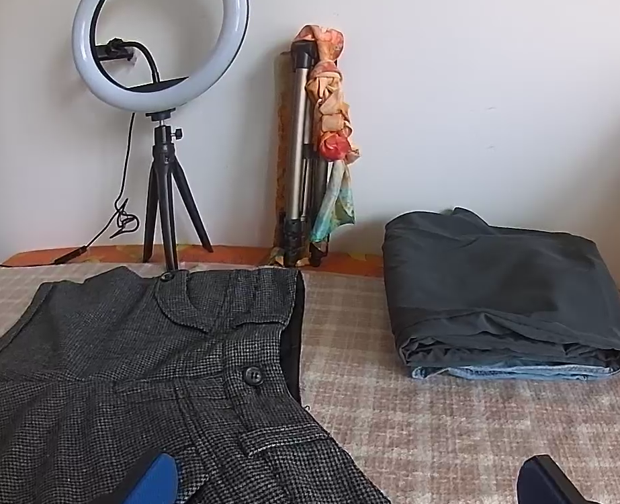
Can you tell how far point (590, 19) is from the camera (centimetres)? about 40.8 centimetres
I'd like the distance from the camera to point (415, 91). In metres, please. about 0.509 metres
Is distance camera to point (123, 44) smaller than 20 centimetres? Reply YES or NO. NO
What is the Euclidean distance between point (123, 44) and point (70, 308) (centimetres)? about 37.1 centimetres
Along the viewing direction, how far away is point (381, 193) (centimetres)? about 56.9 centimetres
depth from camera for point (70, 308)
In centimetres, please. about 39.4 centimetres
